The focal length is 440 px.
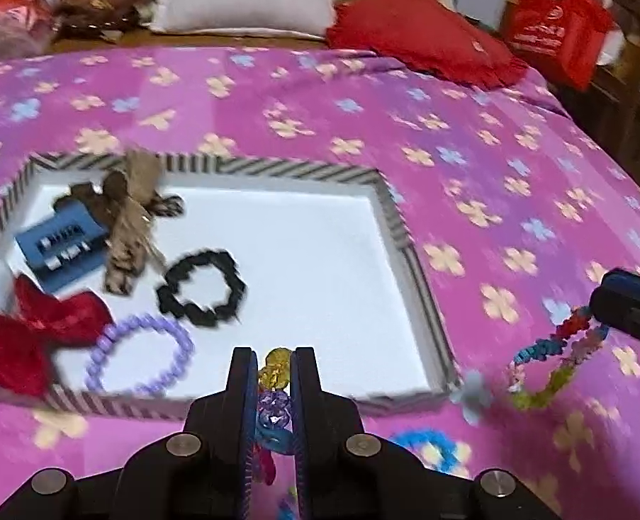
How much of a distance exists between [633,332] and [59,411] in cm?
30.8

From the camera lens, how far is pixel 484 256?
39.8 cm

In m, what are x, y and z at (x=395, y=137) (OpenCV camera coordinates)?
(0.096, -0.152, 0.528)

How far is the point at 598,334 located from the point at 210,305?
0.245 metres

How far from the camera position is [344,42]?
81.8 centimetres

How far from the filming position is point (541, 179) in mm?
539

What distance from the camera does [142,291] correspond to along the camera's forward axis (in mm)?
295

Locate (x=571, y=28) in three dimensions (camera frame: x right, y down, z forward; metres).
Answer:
(0.756, -0.660, 0.990)

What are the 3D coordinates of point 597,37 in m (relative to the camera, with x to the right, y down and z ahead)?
(0.842, -0.640, 0.973)

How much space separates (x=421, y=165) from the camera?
49.3cm

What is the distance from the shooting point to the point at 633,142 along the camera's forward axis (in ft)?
3.450

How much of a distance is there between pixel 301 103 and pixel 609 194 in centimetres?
49.1

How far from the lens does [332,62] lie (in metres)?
0.620

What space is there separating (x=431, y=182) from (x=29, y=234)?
399mm

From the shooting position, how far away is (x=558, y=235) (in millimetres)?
452

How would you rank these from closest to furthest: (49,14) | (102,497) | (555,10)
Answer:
(102,497), (49,14), (555,10)

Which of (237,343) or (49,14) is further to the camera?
(49,14)

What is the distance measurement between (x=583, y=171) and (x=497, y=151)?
180 mm

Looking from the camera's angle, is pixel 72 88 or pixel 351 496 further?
pixel 72 88

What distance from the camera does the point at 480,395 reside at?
0.289 m

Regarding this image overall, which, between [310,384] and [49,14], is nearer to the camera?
[310,384]

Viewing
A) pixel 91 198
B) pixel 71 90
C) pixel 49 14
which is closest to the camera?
pixel 91 198

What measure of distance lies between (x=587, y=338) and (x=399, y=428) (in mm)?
131
